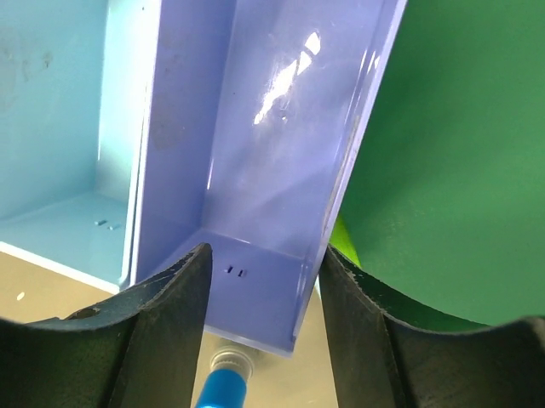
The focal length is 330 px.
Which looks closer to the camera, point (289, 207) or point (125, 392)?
point (125, 392)

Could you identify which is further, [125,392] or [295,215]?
[295,215]

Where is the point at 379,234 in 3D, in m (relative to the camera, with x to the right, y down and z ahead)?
(0.068, 0.017, 0.213)

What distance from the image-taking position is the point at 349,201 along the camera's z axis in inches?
8.27

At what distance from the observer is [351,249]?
20.7cm

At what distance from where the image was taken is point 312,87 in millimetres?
169

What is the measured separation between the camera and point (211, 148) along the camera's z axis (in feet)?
0.612

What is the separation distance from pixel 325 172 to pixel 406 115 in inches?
2.49

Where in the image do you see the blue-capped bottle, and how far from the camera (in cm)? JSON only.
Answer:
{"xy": [222, 384], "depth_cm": 20.4}

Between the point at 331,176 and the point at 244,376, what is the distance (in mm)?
144

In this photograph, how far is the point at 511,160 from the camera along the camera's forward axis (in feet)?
0.638

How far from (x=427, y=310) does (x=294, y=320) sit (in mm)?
79

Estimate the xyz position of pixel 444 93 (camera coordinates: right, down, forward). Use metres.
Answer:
(0.098, -0.065, 0.190)

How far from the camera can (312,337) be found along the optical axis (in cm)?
23.5

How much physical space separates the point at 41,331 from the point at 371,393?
6.6cm

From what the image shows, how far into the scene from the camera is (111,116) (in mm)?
202

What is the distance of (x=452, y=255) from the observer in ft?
0.693

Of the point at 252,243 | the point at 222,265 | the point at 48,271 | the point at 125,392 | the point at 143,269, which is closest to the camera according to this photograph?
the point at 125,392
